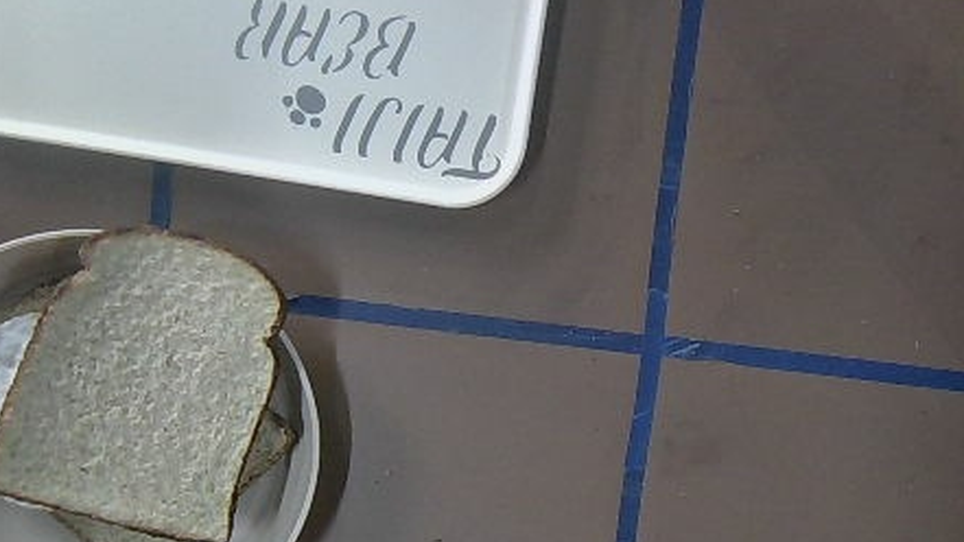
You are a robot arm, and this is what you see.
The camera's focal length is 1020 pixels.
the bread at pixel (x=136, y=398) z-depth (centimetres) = 45.7
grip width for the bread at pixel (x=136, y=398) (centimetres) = 10.5
